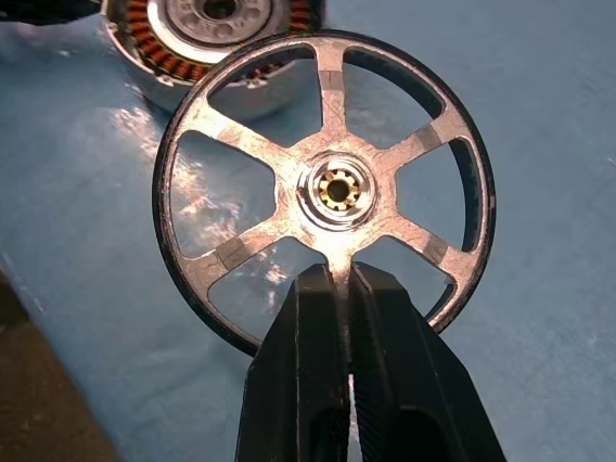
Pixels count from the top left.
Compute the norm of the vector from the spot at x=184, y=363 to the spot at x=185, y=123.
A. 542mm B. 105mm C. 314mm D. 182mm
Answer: B. 105mm
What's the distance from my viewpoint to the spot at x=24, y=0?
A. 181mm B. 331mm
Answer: A. 181mm
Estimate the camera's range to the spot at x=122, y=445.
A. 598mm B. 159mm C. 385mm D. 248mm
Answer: B. 159mm
